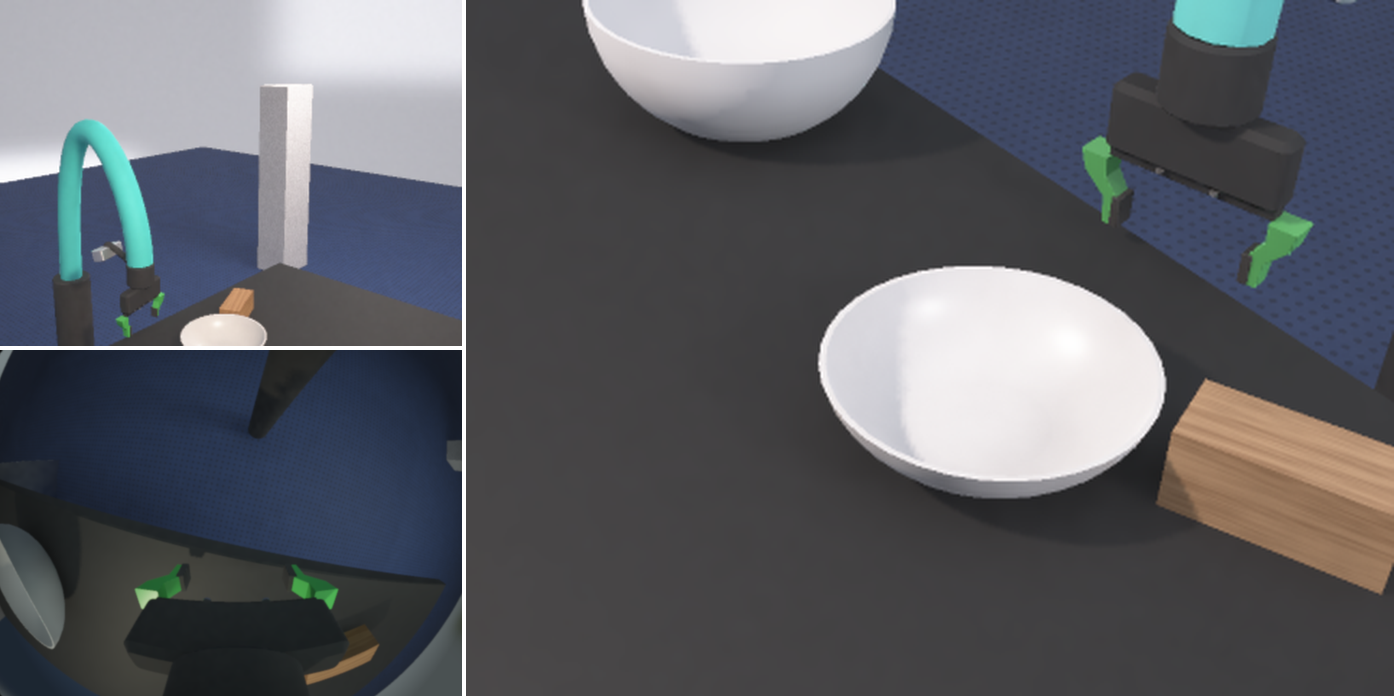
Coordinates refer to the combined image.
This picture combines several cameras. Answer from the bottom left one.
Camera-to-bowl located at x=42, y=576 range? Give it in cm. Roughly is fine. Say it as you would aloud.
twelve centimetres
Camera-to-point at x=136, y=442 range? Give it in cm. Roughly is fine. Say it as you would aloud.
seventy-six centimetres
Camera-to-block located at x=354, y=654 range? Give it in cm. Roughly is fine. Say it as you would aloud.
fifteen centimetres
Camera-to-point at x=220, y=486 range? Give it in cm. Roughly is fine. Say it as you would aloud.
eighty-one centimetres
Camera-to-point at x=258, y=456 range? Give it in cm. Roughly is fine. Say it as you would aloud.
seventy-seven centimetres
